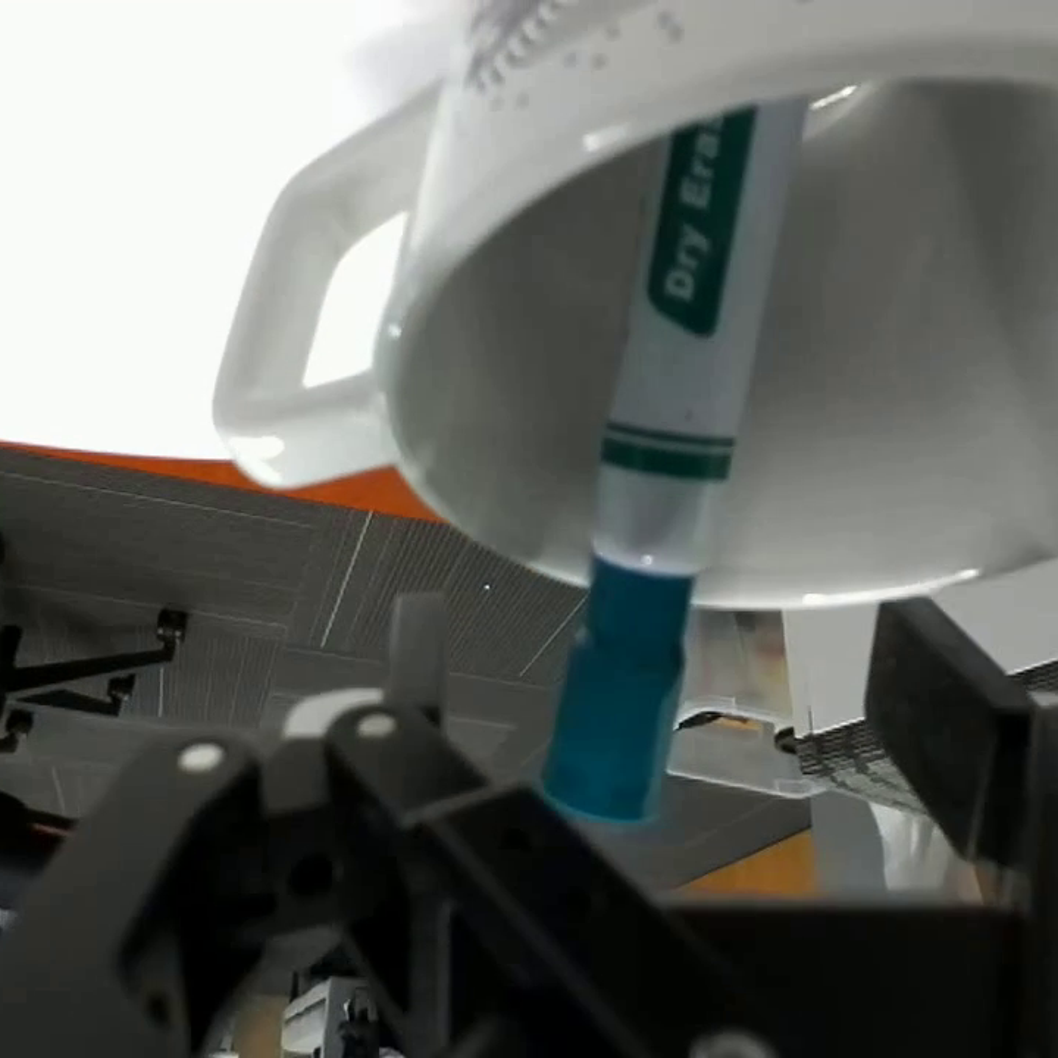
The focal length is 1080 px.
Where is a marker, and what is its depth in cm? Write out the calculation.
Position in the image: (714, 229)
Edges: (603, 439), (729, 464)
Span in pixels = sqrt((729 - 603)**2 + (464 - 439)**2) = 128 px
Actual span ~ 1.6 cm
Depth = focal length * actual span / span in pixels = 1080 * 1.6 / 128 = 13.5 cm
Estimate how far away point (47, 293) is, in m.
0.240
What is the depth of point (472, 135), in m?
0.101
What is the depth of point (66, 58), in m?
0.189
